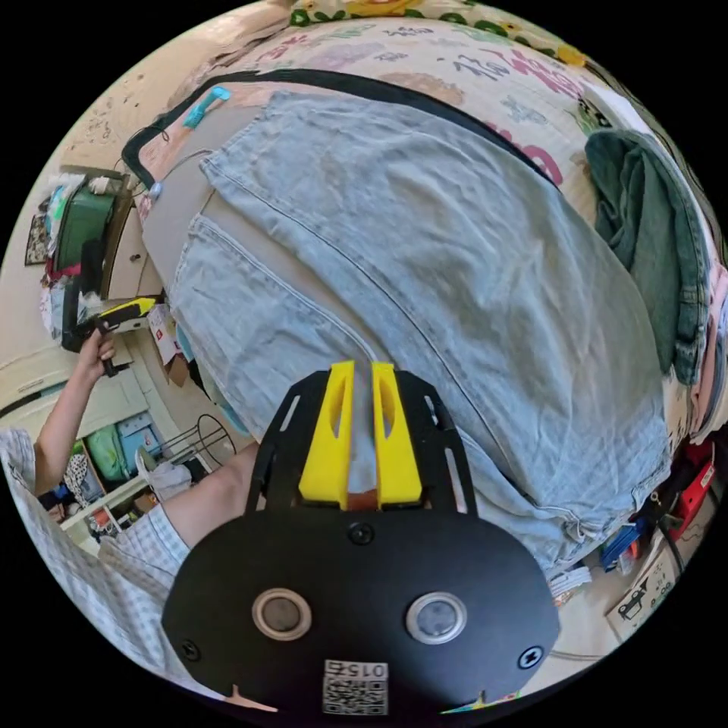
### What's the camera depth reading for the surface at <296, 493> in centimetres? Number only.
5.9

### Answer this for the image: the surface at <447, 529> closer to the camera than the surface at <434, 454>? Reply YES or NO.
YES

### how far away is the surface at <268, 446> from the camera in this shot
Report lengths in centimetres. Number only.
7.2

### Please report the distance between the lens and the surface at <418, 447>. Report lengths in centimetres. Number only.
7.2

